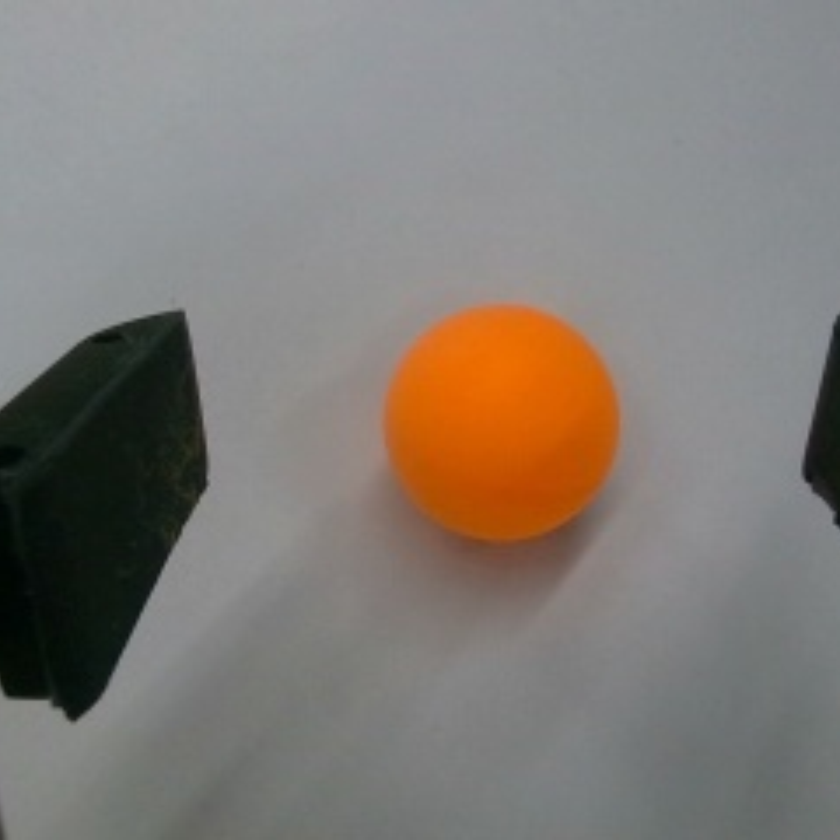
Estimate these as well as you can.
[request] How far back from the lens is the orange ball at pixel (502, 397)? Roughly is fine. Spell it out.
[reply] eleven centimetres
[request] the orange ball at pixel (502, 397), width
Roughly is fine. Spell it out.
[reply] four centimetres
